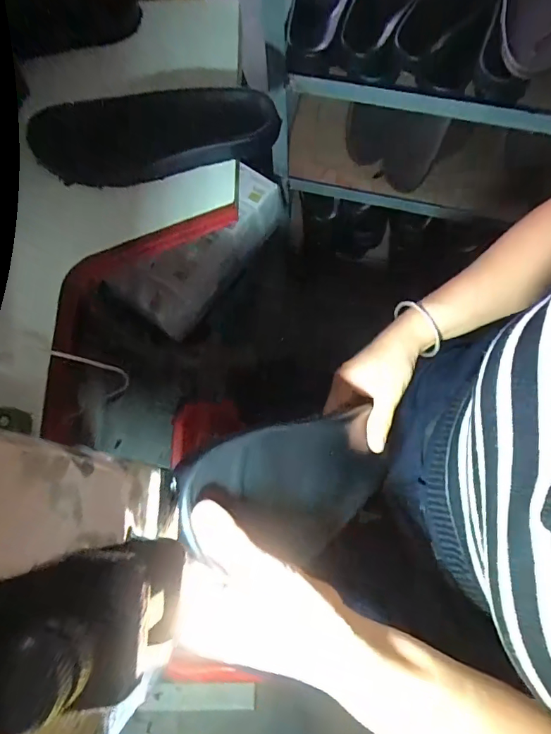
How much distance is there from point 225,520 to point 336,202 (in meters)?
0.819

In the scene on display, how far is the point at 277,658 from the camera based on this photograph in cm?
25.0

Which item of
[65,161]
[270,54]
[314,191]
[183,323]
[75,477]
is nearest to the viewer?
[75,477]

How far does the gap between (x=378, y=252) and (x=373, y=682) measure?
91.4cm

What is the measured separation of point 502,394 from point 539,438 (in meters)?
0.037

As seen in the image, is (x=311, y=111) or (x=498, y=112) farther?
(x=311, y=111)

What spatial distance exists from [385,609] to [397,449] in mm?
165

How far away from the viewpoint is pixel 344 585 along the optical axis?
0.462 meters

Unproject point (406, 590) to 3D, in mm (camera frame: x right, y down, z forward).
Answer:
(135, 229, 456)

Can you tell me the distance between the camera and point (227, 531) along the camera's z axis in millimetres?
247

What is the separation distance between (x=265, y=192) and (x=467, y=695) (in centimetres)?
73.4

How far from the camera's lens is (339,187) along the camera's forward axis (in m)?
0.885

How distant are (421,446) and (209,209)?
350mm

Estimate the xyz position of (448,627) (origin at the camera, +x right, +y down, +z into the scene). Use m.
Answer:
(0.169, 0.254, 0.433)

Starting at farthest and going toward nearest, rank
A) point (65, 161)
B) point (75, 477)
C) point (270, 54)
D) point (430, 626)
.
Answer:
point (270, 54)
point (65, 161)
point (430, 626)
point (75, 477)

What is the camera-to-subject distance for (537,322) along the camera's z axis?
273 mm

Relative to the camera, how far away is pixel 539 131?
64.0cm

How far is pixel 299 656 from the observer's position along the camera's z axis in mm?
251

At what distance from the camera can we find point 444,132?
0.875 m

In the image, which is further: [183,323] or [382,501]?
[183,323]

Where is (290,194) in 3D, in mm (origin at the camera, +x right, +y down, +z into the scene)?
(31, -353, 909)

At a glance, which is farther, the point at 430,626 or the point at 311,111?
the point at 311,111

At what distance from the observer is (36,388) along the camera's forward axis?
433 mm
